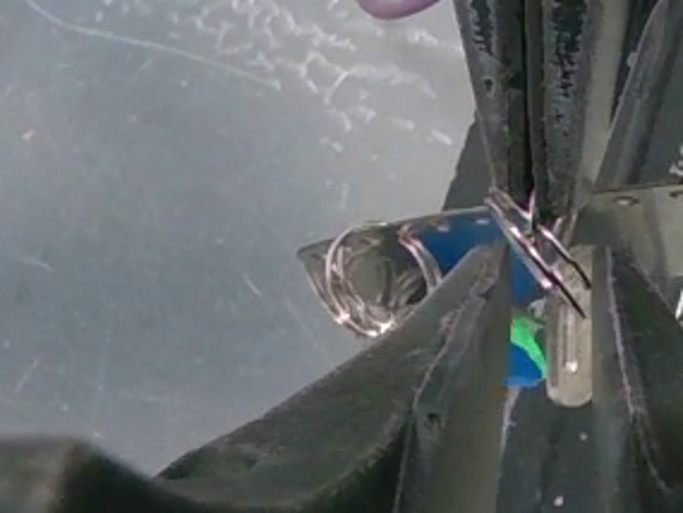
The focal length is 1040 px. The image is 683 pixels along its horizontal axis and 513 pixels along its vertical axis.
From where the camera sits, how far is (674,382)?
9.0 centimetres

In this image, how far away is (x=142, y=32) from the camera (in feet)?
1.791

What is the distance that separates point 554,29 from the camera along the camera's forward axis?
11.1 centimetres

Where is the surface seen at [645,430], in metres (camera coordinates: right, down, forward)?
(0.023, 0.014, 0.079)

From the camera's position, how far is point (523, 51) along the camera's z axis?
11.7 centimetres

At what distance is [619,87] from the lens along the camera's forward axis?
134 mm

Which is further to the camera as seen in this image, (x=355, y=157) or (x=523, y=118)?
(x=355, y=157)

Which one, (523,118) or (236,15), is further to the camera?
(236,15)

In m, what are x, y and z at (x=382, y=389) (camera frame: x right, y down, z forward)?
(0.004, 0.012, 0.096)

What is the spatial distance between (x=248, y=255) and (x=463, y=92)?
0.118m

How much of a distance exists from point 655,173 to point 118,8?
0.302 m

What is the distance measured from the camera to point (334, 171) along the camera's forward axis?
1.523ft

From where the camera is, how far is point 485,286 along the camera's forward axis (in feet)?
0.414

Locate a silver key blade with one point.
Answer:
[566,346]

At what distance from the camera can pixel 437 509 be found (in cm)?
8.3

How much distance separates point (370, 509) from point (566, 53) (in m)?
0.065

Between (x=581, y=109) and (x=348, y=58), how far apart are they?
0.366 m
